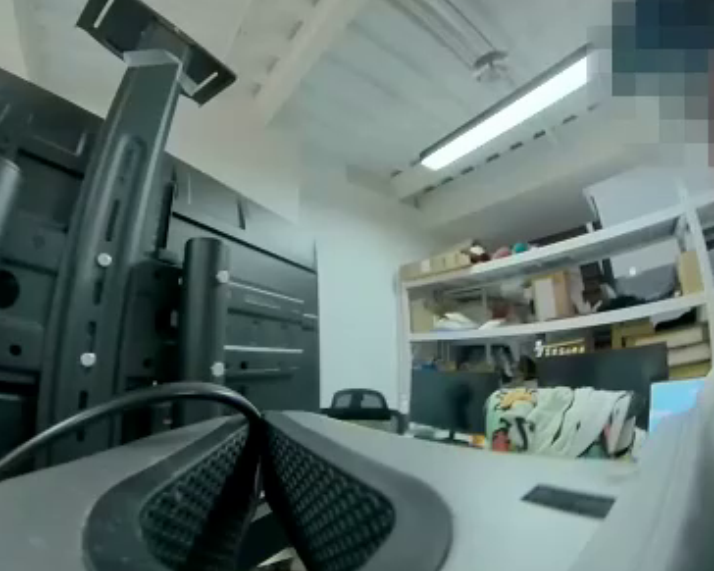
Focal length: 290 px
Guess how far the screen stand at pixel x=118, y=256 is from the lens.
Approx. 0.7 ft.
Tell me the distance from the camera to point x=495, y=312.
Approx. 9.4 ft.
Taking point x=144, y=55 as the closer one, how much farther is point x=497, y=73?
Approx. 3.4 ft.
i need the depth for point x=477, y=254
Approx. 8.0 ft.
How far does the camera sit from point x=377, y=177?
Approx. 9.7 ft.
Tell me the distance from the viewpoint to point x=452, y=216.
Approx. 10.6 ft.
